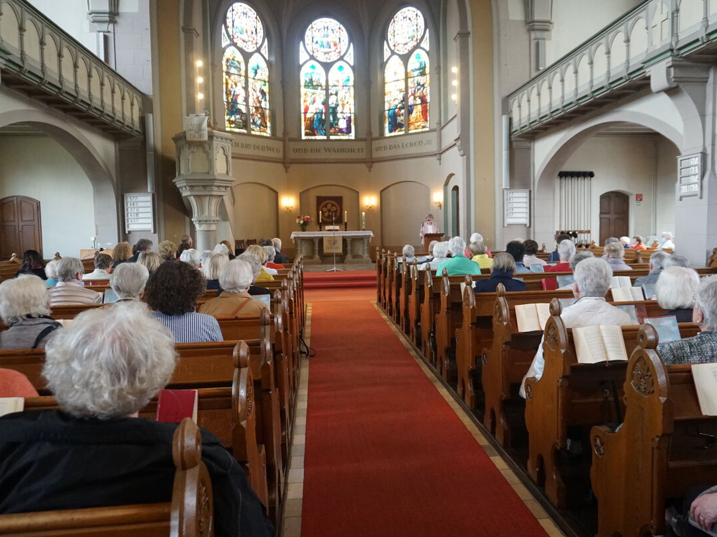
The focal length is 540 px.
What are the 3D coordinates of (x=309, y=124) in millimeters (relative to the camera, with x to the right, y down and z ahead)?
(-1595, -4736, 17869)

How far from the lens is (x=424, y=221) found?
16877mm

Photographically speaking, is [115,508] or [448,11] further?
[448,11]

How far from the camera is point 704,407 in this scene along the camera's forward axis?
1753 millimetres

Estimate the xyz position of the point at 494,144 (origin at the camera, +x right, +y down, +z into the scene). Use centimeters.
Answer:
(314, -285, 1229)

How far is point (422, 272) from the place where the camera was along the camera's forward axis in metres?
5.70

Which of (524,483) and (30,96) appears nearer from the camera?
(524,483)

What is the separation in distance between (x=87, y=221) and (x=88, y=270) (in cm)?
304

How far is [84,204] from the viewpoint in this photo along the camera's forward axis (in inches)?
495

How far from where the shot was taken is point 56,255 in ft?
23.9

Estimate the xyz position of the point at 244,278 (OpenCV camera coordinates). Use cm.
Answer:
(-72, 6, 347)

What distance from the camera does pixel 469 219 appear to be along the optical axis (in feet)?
41.8

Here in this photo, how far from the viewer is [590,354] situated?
2.35 meters

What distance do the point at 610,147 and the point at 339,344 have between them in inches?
434

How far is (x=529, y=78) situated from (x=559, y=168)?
87.9 inches

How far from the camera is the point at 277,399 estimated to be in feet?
9.52

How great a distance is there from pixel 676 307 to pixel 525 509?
133 centimetres

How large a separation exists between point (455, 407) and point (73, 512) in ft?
10.8

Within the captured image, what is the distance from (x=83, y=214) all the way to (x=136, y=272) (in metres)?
10.7

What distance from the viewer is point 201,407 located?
6.11ft

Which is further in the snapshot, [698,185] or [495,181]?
[495,181]

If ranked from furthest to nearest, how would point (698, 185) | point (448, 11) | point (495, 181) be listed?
1. point (448, 11)
2. point (495, 181)
3. point (698, 185)

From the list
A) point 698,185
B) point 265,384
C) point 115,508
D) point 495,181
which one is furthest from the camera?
point 495,181
